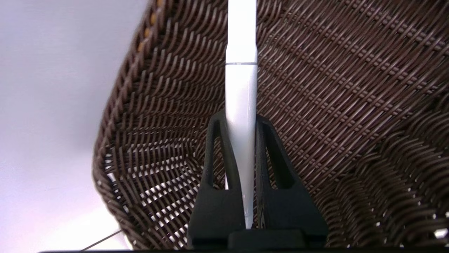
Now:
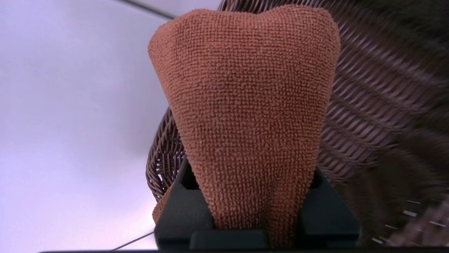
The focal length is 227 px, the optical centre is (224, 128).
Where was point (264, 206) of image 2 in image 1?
moved
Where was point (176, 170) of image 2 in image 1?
[133, 168]
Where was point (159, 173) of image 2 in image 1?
[110, 171]
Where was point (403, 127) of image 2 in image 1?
[414, 109]
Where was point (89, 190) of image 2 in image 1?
[23, 194]
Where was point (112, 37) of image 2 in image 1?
out of view
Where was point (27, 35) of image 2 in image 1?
out of view
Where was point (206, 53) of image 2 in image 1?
moved
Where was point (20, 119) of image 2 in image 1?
out of view
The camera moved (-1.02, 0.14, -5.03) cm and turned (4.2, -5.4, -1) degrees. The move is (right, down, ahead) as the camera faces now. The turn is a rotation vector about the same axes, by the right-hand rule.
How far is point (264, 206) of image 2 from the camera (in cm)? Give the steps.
In image 1: it moved, so can't triangulate
Depth by eye ≈ 6.9 cm
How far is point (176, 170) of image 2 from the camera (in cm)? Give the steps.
In image 1: (133, 168)
Lens distortion: small
Without the rotation = (133, 168) rotated by (-4.2, 5.4, 1) degrees = (155, 182)
Shift in x = 155 − 176 = -21 px
Pixels from centre = 155 − 224 = -69 px
Depth = (focal length × move right − pixels from centre × move ahead) ÷ shift = (227 × (-1.02) − (-69) × (-5.03)) ÷ (-21) = (-231.54 − 347.07) ÷ (-21) = -578.61 ÷ (-21) = 27.6 cm
